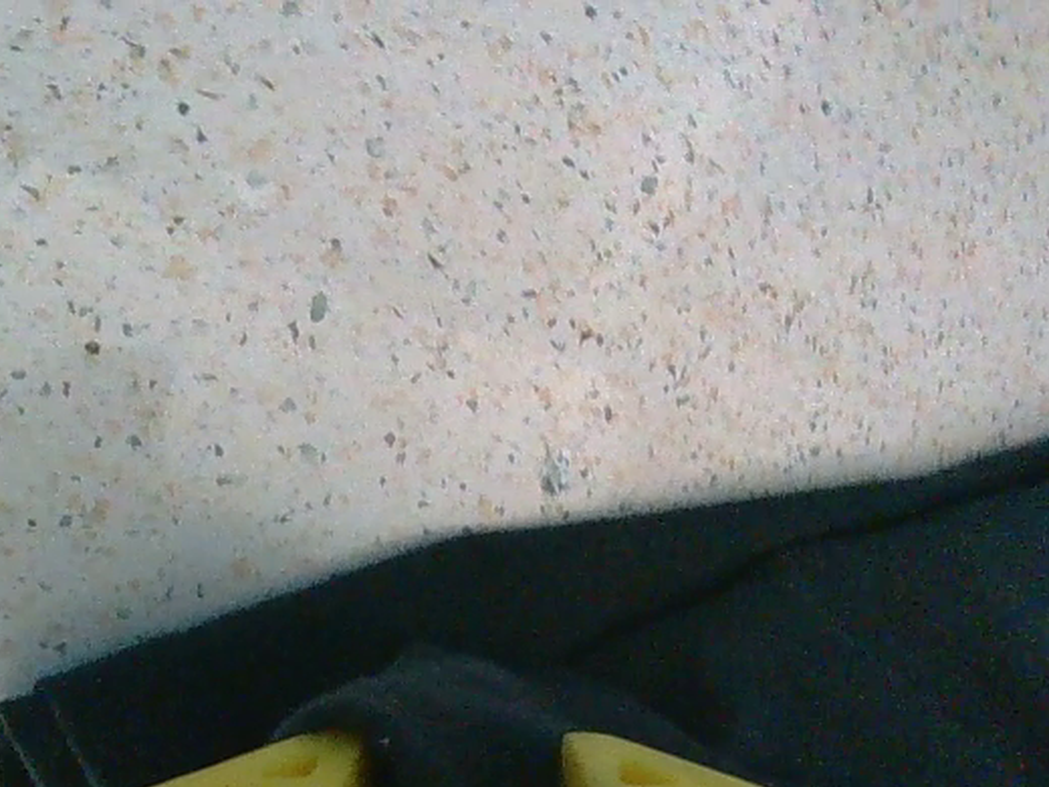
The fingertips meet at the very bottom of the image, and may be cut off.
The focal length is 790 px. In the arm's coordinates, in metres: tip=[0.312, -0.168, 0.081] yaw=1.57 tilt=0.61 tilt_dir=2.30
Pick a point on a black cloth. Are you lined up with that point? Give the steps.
Black cloth: at (880, 650)
Spot straight below the gripper: (318, 644)
Offset right in the picture ≈ 0.153 m
Offset up in the picture ≈ -0.021 m
Picture right, in the arm's axes = (cos(yaw), sin(yaw)) = (cos(1.57), sin(1.57)) = (0.001, 1.000)
Picture up, in the arm's axes = (-sin(yaw), cos(yaw)) = (-1.000, 0.001)
Move = offset right × picture right + offset up × picture up = 0.153 × (0.001, 1.000) + (-0.021) × (-1.000, 0.001) = (0.021, 0.153) m
New position = tip + move = (0.312, -0.168) + (0.021, 0.153) = (0.333, -0.015) m
Length of the move = √(0.021² + 0.153²) = 0.154 m
Lined up (within 0.02 m)? 0.154 ≥ 0.02, so no
